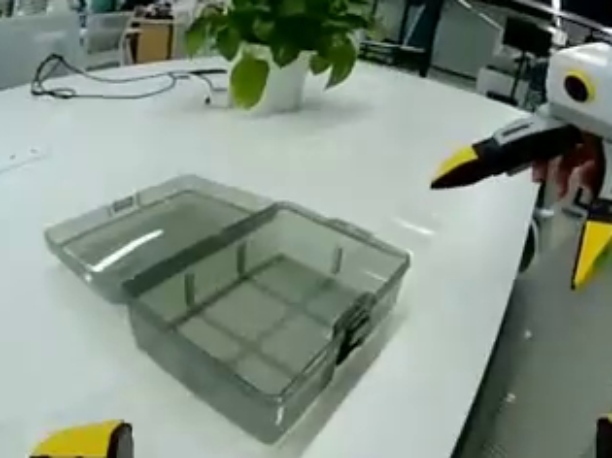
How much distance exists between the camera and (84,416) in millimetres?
185

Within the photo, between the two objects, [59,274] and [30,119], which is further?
[30,119]

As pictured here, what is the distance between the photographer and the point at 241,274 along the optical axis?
310 millimetres

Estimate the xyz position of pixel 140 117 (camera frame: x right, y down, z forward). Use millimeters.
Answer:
(-289, -193, 653)

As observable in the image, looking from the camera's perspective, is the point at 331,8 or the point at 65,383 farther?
the point at 331,8

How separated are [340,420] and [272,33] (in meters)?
0.635

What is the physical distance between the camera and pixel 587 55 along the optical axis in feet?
0.770

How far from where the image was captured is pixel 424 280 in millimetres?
343

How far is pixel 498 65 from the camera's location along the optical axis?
504.4cm

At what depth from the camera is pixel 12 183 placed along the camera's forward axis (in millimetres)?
401

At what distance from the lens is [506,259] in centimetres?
39.6

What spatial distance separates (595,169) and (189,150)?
1.581 ft

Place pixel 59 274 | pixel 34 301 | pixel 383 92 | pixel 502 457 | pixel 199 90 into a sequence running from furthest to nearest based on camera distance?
pixel 383 92 > pixel 199 90 > pixel 59 274 > pixel 34 301 > pixel 502 457

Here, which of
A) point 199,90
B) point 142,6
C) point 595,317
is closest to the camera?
point 595,317

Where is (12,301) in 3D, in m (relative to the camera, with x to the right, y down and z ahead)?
(-0.223, 0.050, 0.247)

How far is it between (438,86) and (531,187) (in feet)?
3.756

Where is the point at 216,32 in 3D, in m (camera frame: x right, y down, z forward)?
(-0.169, -0.353, 0.667)

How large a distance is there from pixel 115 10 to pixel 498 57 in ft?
15.903

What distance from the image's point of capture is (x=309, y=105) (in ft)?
2.833

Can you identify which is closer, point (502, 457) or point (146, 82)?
point (502, 457)

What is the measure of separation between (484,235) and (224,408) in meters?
0.352

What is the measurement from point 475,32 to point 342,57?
17.885ft

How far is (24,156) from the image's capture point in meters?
0.469
